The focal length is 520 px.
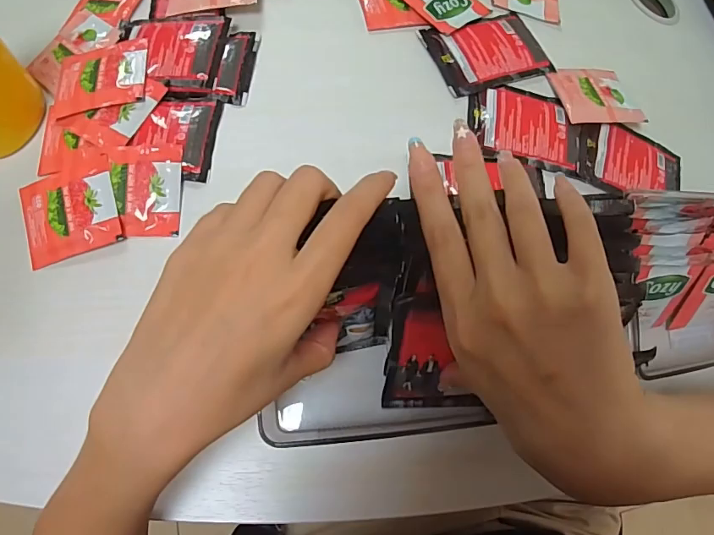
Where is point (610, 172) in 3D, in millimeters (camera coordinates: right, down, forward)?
(194, -73, 356)

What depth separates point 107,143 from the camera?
32.5 cm

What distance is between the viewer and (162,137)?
331 millimetres

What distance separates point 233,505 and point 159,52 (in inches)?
12.67

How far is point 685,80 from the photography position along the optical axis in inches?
15.59

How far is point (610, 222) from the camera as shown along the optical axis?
25.0 centimetres

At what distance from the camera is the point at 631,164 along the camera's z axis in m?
0.36

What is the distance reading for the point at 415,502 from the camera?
31.6 centimetres

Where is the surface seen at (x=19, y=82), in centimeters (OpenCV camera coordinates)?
(-23.4, -13.4, 29.2)

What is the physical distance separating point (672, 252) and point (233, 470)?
29.9cm

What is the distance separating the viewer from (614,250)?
0.25 metres

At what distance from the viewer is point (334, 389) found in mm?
308

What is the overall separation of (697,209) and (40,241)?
0.44m

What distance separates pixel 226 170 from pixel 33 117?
15.9cm

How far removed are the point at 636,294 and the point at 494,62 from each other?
8.48 inches

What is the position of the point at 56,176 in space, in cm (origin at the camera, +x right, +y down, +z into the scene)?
(-20.8, -6.6, 31.5)

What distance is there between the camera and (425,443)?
0.31 m

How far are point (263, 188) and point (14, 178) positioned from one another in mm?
235
